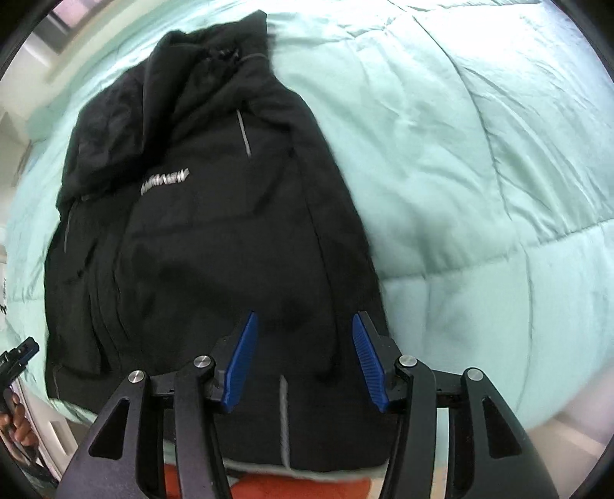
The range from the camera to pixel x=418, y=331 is 0.16 meters.
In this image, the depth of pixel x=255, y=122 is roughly 0.21 meters.
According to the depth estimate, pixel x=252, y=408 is 0.15 meters from the camera.
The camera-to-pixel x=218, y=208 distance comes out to 0.19 meters.
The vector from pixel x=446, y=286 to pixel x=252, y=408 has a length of 0.18 meters.
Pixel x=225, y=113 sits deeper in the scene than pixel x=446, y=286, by 0.06 meters.
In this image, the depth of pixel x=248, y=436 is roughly 0.15 meters.
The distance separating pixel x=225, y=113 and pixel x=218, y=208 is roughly 0.12 meters.
